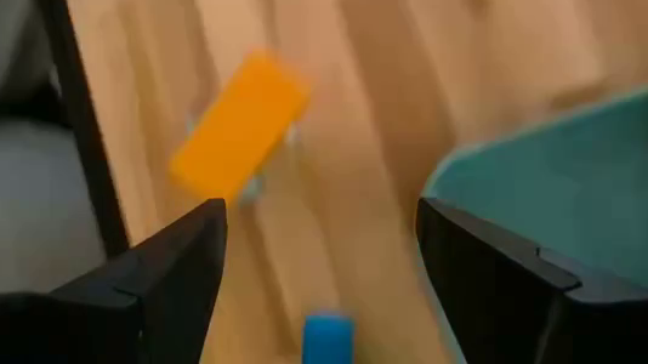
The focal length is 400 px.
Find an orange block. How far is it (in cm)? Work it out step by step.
Location: (242, 125)
Opposite edges: (192, 195), (288, 66)
Size in the image = √((288 − 192)² + (195 − 66)²) = 161 px
True size ≈ 6.3 cm
Distance = focal length × true size ÷ size in the image = 400 × 6.3 ÷ 161 = 15.7 cm
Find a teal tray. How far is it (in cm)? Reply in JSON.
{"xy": [573, 181], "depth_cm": 22.5}
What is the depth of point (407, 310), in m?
0.246
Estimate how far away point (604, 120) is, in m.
0.223
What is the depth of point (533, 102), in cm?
23.1
